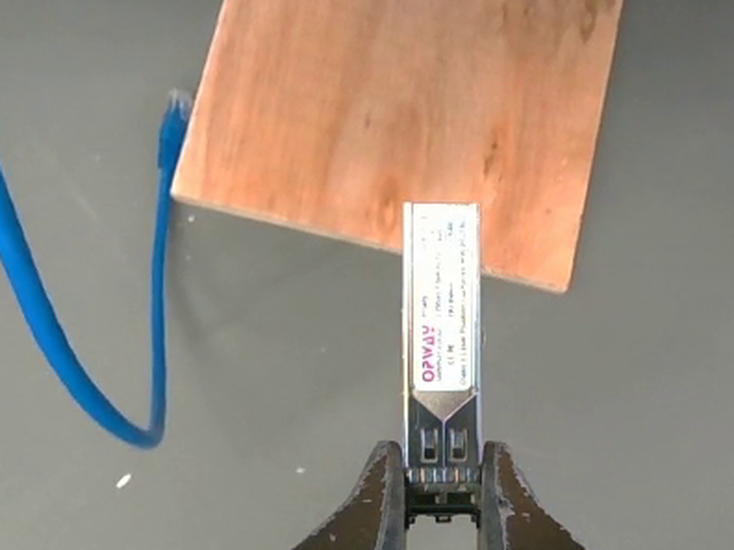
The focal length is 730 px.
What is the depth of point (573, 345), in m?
0.419
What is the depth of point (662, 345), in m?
0.428
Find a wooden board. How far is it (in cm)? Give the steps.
Pixel: (380, 78)
Endpoints: (219, 23), (601, 100)
Apparent span = √((601 − 219)² + (100 − 23)²) = 390 px
Physical span ≈ 21.9 cm
Depth = focal length × physical span ÷ apparent span = 730 × 21.9 ÷ 390 = 41.0 cm
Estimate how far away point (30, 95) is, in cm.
38.3
